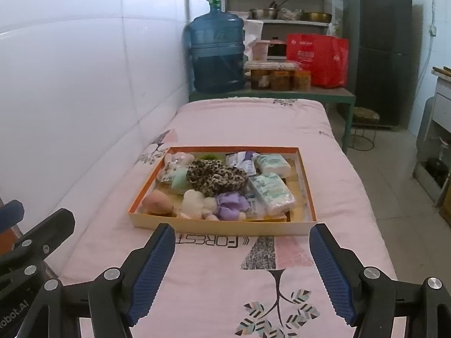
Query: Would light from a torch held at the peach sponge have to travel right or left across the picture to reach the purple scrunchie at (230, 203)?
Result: right
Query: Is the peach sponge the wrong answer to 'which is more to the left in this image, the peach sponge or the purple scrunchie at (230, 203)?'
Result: no
